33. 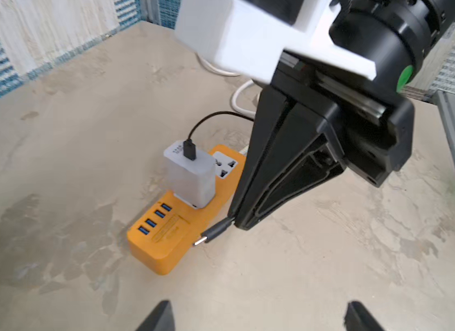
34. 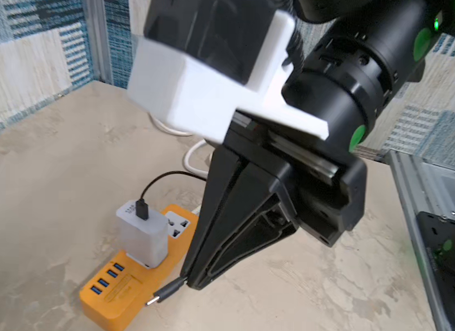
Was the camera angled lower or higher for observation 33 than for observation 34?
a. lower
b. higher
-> a. lower
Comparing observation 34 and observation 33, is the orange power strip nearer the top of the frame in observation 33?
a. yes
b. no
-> a. yes
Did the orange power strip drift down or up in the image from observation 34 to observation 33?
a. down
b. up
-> b. up
